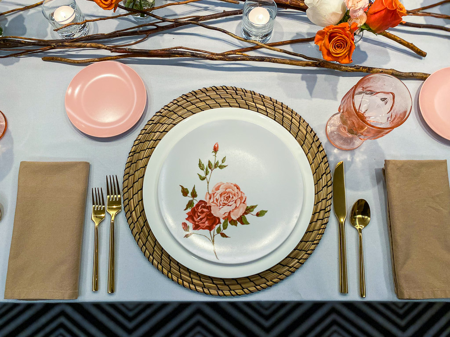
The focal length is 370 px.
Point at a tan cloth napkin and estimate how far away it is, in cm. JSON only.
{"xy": [48, 231], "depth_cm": 61.8}
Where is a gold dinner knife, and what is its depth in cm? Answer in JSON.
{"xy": [341, 220], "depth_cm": 62.5}
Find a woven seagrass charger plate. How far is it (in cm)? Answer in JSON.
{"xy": [164, 127], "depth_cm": 63.8}
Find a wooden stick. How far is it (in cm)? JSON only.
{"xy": [253, 58], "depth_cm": 65.9}
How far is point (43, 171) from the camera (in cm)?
63.6
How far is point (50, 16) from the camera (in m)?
0.70
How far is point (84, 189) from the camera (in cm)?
63.7
